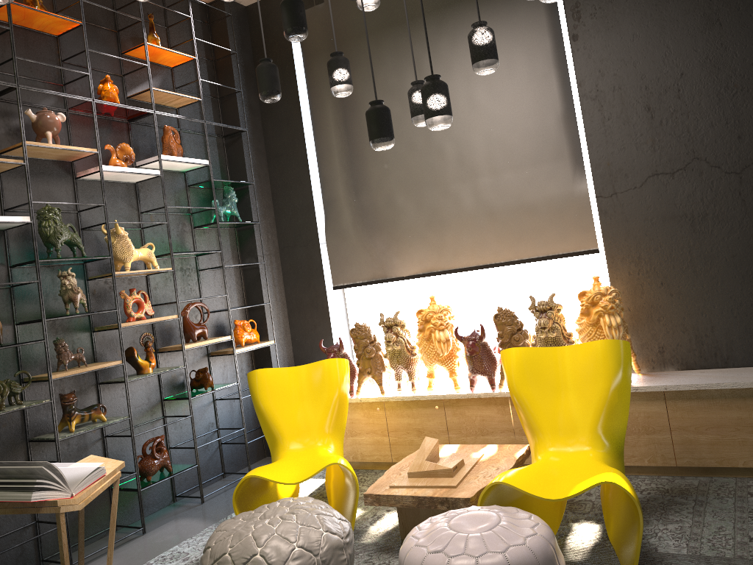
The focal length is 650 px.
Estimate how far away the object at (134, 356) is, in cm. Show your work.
Edge pixels: (145, 332), (145, 374)
Real size ≈ 27.9 cm
Apparent size = 374 - 332 = 42 px
Depth = focal length * real size / apparent size = 650 * 27.9 / 42 = 431.8 cm
